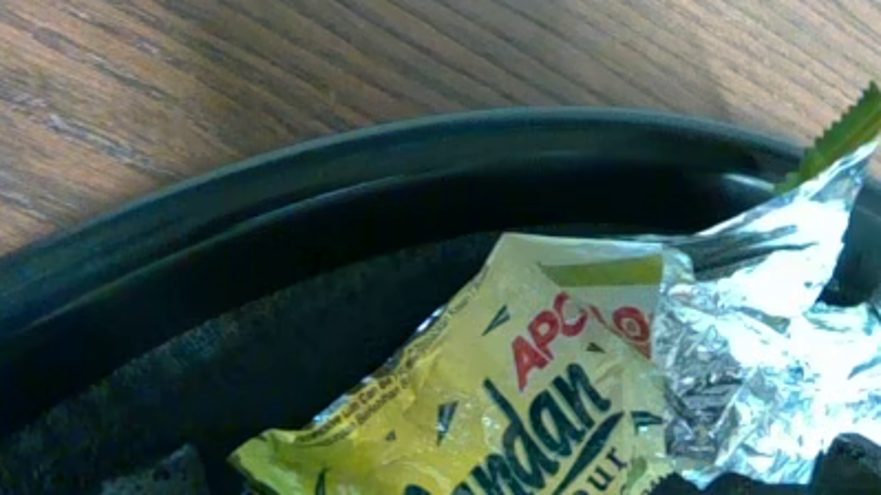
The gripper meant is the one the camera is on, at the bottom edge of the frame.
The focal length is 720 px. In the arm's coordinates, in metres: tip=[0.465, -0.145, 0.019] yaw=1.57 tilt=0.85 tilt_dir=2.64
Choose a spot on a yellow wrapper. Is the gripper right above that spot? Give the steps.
Yellow wrapper: pixel (469, 476)
Where the gripper would land: (503, 476)
Offset right in the image ≈ -0.006 m
Offset up in the image ≈ 0.000 m
Image right, in the arm's axes = (cos(yaw), sin(yaw)) = (cos(1.57), sin(1.57)) = (0.001, 1.000)
Image up, in the arm's axes = (-sin(yaw), cos(yaw)) = (-1.000, 0.001)
Move = offset right × image right + offset up × image up = -0.006 × (0.001, 1.000) + 0.000 × (-1.000, 0.001) = (0.000, -0.006) m
Goal = tip + move = (0.465, -0.145) + (0.000, -0.006) = (0.465, -0.151) m
Length of the move = √(0.000² + (-0.006)²) = 0.006 m
Lined up (within 0.02 m)? 0.006 < 0.02, so yes
